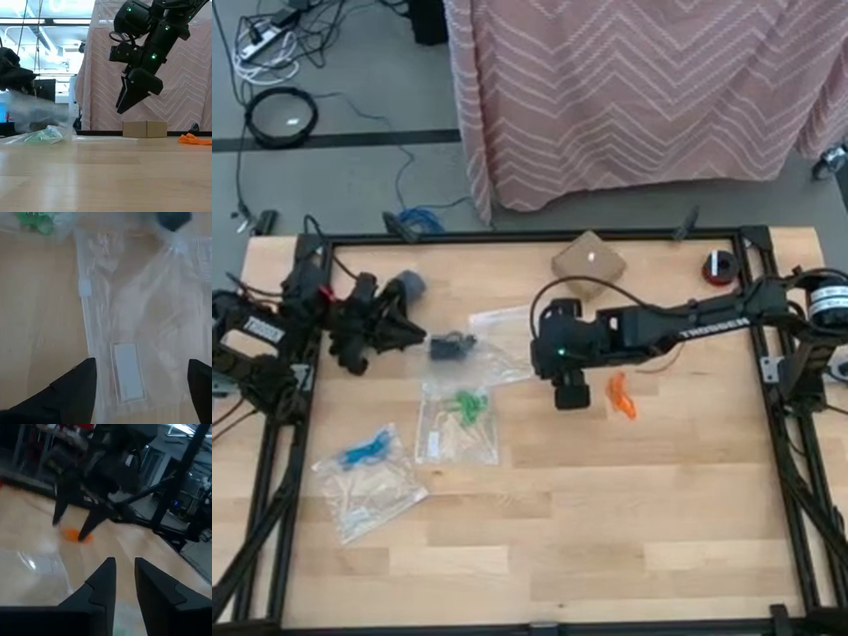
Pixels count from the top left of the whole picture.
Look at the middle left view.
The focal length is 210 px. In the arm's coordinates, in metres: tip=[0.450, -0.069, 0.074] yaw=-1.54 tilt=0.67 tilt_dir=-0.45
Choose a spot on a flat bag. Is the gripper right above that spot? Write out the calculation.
Flat bag: at (157, 330)
Spot straight below the gripper: (102, 371)
Error right in the picture: about 0.050 m
Error up in the picture: about 0.038 m
Picture right, in the arm's axes = (cos(yaw), sin(yaw)) = (cos(-1.54), sin(-1.54)) = (0.031, -1.000)
Picture up, in the arm's axes = (-sin(yaw), cos(yaw)) = (1.000, 0.031)
Move = error right * picture right + error up * picture up = 0.050 * (0.031, -1.000) + 0.038 * (1.000, 0.031) = (0.040, -0.049) m
New position = tip + move = (0.450, -0.069) + (0.040, -0.049) = (0.490, -0.118) m
Length of the move = sqrt(0.040^2 + (-0.049)^2) = 0.063 m
Lined up (within 0.02 m)? 0.063 >= 0.02, so no
